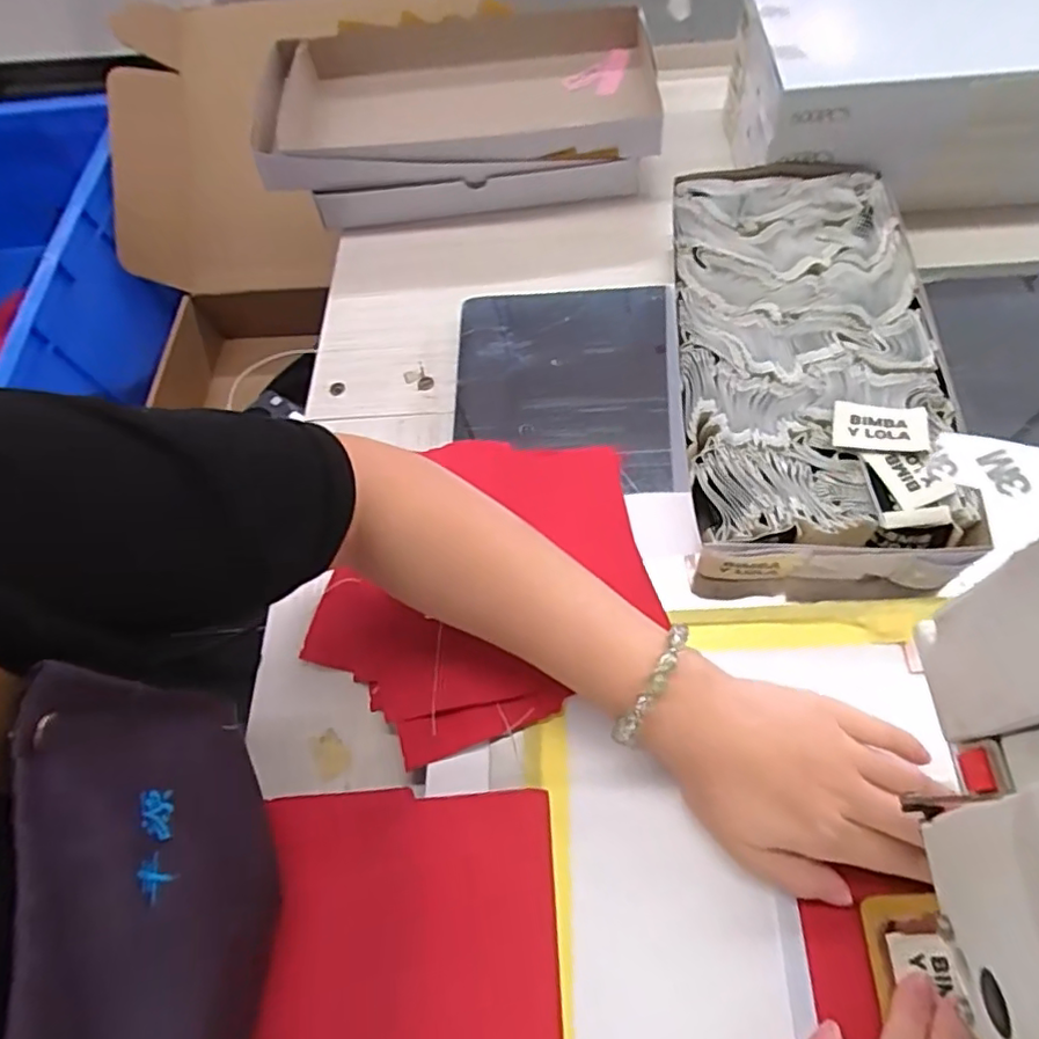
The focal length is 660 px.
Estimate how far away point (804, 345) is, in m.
0.429
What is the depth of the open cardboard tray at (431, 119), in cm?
60.4
